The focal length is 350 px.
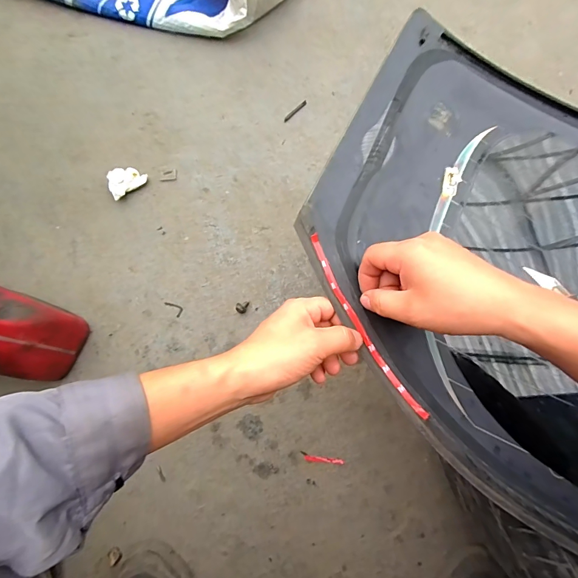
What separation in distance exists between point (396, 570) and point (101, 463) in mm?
469

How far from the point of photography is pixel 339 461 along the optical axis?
1.693 ft

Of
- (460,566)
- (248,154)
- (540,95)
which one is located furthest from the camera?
(248,154)

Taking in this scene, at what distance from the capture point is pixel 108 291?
0.593 metres

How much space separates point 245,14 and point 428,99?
1.751 feet

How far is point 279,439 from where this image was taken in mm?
532

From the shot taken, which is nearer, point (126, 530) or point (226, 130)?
point (126, 530)

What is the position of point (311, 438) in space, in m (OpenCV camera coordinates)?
(0.034, 0.228, 0.530)

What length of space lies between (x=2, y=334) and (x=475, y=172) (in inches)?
22.20

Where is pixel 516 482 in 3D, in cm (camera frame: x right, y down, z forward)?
(19.9, 16.9, 30.2)

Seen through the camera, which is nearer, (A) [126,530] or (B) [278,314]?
(B) [278,314]

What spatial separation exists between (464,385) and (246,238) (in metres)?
0.424

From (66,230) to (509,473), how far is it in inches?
28.92

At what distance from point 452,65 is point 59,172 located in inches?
26.46

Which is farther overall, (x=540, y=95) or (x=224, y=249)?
(x=224, y=249)

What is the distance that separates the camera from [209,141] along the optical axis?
674 mm

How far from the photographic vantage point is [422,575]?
1.565 feet

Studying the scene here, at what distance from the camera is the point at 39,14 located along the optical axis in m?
0.759

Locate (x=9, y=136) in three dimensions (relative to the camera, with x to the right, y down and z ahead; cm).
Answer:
(-55.4, -30.2, 68.8)

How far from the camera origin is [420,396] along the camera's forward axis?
308 mm

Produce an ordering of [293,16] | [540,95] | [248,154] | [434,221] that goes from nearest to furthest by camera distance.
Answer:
1. [434,221]
2. [540,95]
3. [248,154]
4. [293,16]

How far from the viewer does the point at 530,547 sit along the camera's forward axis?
32.7cm

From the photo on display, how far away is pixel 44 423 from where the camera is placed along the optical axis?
200 millimetres
